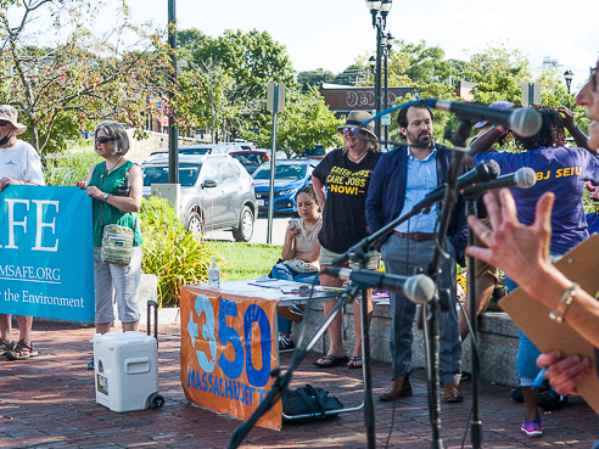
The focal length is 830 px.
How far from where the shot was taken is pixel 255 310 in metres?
5.20

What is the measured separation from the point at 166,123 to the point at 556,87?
1351 inches

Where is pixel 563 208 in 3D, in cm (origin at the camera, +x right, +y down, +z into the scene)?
(164, -10, 525)

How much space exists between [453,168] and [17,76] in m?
11.6

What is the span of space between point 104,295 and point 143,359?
1.31 meters

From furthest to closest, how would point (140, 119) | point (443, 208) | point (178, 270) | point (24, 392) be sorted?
point (140, 119) → point (178, 270) → point (24, 392) → point (443, 208)

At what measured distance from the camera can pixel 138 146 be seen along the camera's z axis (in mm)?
51268

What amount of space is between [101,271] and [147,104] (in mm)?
6229

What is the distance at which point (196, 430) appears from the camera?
5306mm

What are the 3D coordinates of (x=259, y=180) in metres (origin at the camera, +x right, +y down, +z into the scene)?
(-1.26, -1.39, 26.46)

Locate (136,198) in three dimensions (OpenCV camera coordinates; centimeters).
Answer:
(-130, -20, 663)

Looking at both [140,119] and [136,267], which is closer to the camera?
[136,267]

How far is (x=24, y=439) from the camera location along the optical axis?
506 centimetres

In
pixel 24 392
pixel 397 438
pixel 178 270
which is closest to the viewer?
pixel 397 438

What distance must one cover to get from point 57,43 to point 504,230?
1197cm

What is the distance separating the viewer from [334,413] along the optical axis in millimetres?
5522

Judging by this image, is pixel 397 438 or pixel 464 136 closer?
pixel 464 136

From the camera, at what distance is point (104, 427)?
533 cm

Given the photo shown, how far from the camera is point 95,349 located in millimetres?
5964

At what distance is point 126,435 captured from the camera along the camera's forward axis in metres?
5.18

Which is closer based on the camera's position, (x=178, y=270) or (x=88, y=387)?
(x=88, y=387)

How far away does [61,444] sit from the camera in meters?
4.96

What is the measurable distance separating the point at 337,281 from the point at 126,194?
6.10 ft
